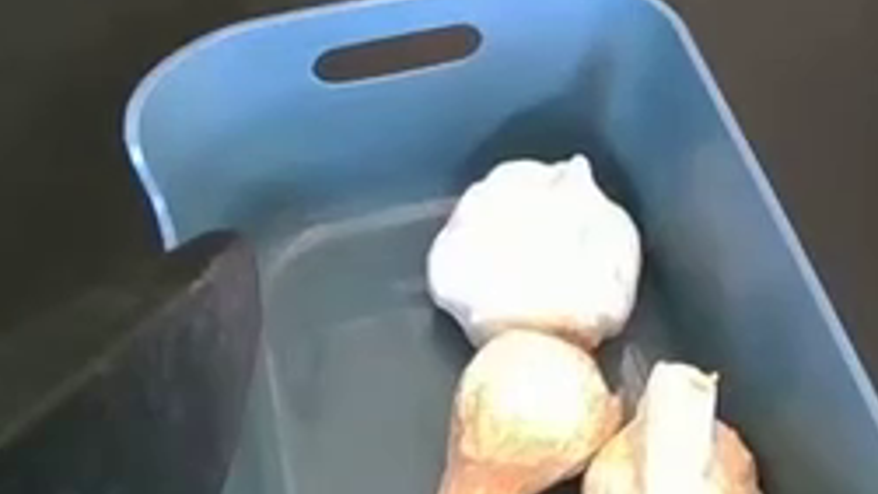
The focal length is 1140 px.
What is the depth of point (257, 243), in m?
0.336
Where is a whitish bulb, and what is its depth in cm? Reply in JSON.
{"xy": [533, 257], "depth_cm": 30.0}
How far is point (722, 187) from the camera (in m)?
0.281
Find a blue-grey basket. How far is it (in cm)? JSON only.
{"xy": [306, 162], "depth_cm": 33.2}
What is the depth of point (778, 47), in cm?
40.8
